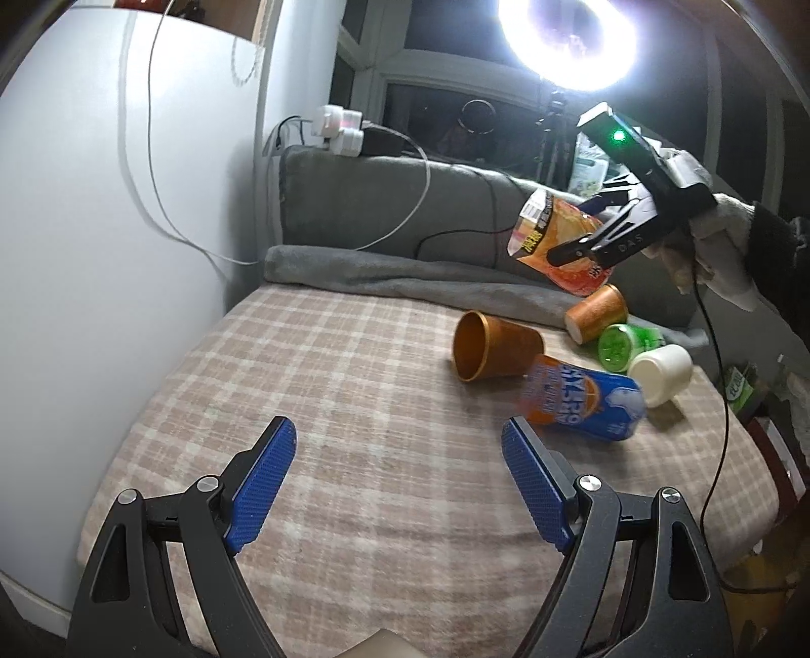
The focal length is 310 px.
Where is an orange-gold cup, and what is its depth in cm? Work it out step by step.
Pixel: (494, 347)
Edge pixels: (498, 317), (498, 377)
Size in pixels = 377 − 317 = 60 px
True size ≈ 5.9 cm
Depth = focal length × true size ÷ size in pixels = 310 × 5.9 ÷ 60 = 30.5 cm
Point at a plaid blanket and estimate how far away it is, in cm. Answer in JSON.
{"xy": [329, 405], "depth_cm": 26.5}
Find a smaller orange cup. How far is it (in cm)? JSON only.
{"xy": [595, 314], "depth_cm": 37.3}
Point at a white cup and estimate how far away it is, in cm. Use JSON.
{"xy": [661, 372], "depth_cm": 26.9}
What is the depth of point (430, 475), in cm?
21.8
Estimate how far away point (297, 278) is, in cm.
43.5
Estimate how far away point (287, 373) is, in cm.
29.1
